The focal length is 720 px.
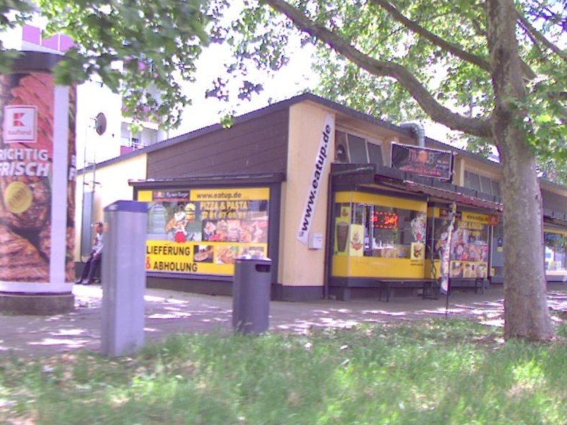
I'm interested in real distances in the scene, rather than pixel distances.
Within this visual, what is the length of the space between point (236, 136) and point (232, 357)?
10.3m

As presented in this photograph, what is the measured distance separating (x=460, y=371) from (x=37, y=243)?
24.8 feet

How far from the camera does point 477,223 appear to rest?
71.7 feet

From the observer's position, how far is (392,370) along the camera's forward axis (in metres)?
7.10

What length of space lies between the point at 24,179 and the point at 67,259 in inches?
58.0

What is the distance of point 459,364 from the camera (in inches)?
285

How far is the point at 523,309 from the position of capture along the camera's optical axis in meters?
9.77

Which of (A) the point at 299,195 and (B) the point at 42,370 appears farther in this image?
(A) the point at 299,195

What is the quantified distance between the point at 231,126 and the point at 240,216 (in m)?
2.15

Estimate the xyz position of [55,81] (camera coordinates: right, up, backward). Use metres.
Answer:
(-1.70, 0.95, -5.31)

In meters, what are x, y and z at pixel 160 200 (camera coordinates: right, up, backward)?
(-3.08, 0.28, -17.82)

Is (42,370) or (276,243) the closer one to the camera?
(42,370)

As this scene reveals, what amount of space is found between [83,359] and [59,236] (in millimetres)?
5620

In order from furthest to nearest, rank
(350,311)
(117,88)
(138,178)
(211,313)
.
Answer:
(138,178), (350,311), (211,313), (117,88)

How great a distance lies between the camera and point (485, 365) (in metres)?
7.22

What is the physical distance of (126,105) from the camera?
14621 mm

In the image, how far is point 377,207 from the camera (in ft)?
57.6

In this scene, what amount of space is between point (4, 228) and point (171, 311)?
122 inches

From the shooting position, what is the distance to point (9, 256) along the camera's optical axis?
455 inches

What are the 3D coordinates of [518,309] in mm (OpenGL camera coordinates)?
(3064, -1245, -9797)

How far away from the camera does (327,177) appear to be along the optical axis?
16.6m

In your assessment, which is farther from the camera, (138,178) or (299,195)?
(138,178)

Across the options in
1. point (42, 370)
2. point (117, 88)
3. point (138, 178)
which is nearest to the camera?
point (117, 88)
